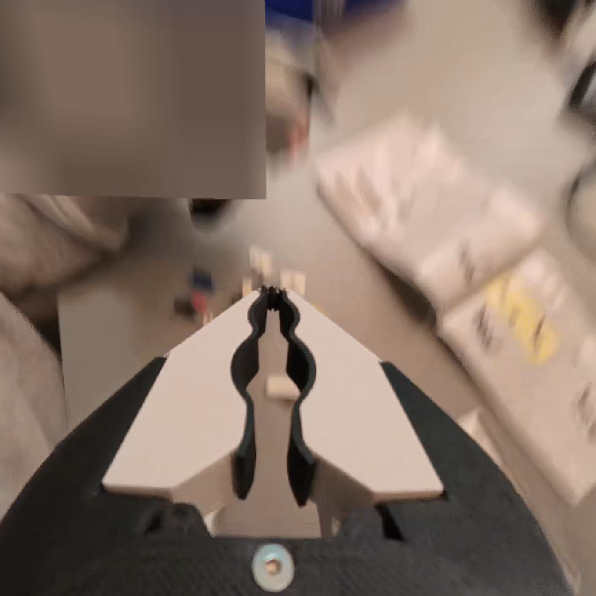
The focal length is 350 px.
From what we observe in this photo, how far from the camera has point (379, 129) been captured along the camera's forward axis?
0.394 meters

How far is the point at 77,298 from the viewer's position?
29.5 centimetres

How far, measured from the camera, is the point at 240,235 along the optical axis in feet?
1.097

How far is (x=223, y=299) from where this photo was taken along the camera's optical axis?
1.028 ft

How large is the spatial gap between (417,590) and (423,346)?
294 mm

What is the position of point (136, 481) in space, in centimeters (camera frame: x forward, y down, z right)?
(6.1, 3.4, -3.0)

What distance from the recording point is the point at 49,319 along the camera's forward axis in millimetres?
304

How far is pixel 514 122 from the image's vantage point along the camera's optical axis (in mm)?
420

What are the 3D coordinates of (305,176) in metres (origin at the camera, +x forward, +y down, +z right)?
(0.365, -0.120, 0.007)

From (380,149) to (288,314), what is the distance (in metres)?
0.310

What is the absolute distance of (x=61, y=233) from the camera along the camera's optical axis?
0.891 ft

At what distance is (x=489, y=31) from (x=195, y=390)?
56.5 cm

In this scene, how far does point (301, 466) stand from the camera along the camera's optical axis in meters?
0.071

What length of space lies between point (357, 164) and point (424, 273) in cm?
13.5

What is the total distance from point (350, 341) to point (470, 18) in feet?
1.754

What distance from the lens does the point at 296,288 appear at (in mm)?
322

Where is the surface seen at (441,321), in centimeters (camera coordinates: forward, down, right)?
(31.9, 2.2, 12.5)
